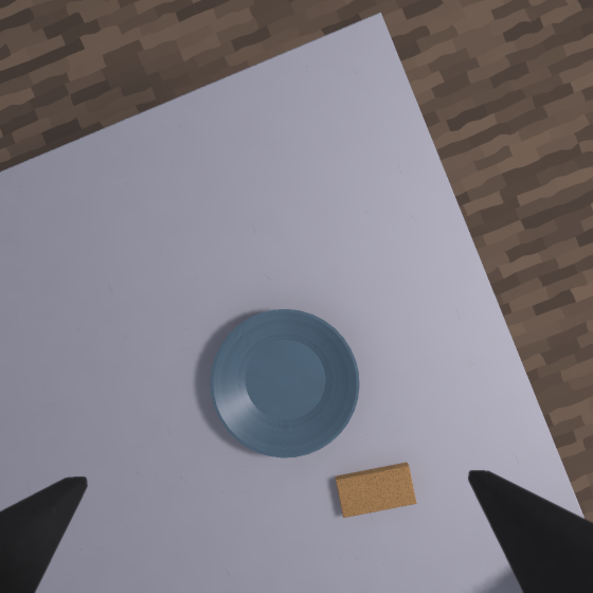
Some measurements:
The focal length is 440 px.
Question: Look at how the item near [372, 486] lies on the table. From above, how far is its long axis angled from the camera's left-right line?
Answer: 12 deg.

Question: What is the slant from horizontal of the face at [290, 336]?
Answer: 26 deg.

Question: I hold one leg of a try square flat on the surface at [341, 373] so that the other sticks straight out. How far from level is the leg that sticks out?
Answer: 58 deg.

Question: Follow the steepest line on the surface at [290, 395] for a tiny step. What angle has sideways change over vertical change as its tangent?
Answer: 90 deg.

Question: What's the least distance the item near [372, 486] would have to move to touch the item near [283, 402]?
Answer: 4.1 cm.

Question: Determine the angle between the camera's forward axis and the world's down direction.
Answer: 1 deg.

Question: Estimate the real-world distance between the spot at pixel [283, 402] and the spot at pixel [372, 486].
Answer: 12.5 cm.

